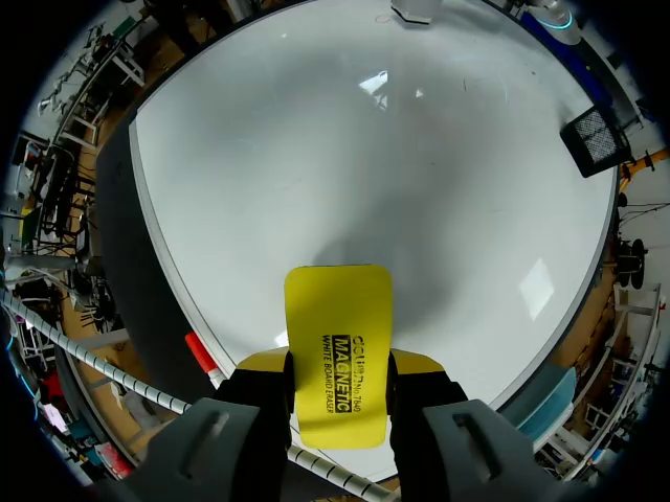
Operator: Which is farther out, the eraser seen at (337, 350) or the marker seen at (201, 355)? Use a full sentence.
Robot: Between the eraser seen at (337, 350) and the marker seen at (201, 355), the more distant from the lens is the marker.
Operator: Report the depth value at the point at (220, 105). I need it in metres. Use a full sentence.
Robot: The camera sees the point at (220, 105) at a depth of 0.161 metres.
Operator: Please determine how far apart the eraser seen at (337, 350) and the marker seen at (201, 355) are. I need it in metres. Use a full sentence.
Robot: The distance of the eraser seen at (337, 350) from the marker seen at (201, 355) is about 0.137 metres.
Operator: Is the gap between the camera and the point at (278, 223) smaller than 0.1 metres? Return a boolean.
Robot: False
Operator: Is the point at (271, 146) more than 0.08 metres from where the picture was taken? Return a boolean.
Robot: True
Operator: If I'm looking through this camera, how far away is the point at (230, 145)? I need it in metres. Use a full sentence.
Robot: Relative to the camera, the point at (230, 145) sits at a depth of 0.157 metres.
